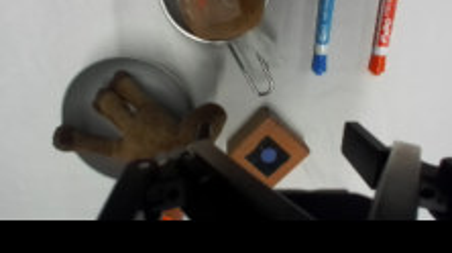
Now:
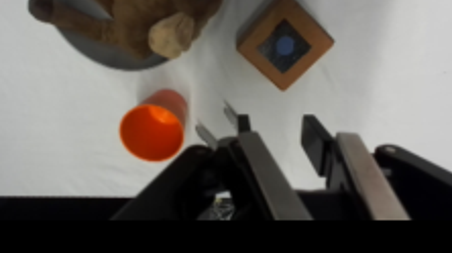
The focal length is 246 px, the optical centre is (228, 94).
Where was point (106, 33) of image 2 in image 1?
[116, 152]
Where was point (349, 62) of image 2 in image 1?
[325, 159]
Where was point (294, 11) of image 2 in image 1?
[275, 129]
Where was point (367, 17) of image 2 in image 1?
[338, 124]
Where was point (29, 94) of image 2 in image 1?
[41, 189]
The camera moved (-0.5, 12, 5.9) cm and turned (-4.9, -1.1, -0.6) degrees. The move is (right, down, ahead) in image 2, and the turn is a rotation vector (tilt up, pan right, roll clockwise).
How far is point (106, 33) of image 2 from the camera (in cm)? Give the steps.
Match in image 1: (116, 152)
Lens distortion: small
Corrected for the turn = (116, 152) rotated by (4.9, 1.1, 0.6) degrees = (123, 129)
Disparity in y = 129 - 33 = 96 px
Pixels from centre = 129 - 94 = 35 px
Depth = (focal length * move down - pixels from centre * move ahead) / disparity = (246 * 12 - 35 * 5.9) / 96 = (2952 - 206.5) / 96 = 2745.5 / 96 = 28.6 cm
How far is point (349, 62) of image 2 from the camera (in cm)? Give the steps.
Match in image 1: (325, 159)
Lens distortion: small
Corrected for the turn = (325, 159) rotated by (4.9, 1.1, 0.6) degrees = (328, 138)
Disparity in y = 138 - 62 = 76 px
Pixels from centre = 138 - 94 = 44 px
Depth = (focal length * move down - pixels from centre * move ahead) / disparity = (246 * 12 - 44 * 5.9) / 76 = (2952 - 259.6) / 76 = 2692.4 / 76 = 35.4 cm
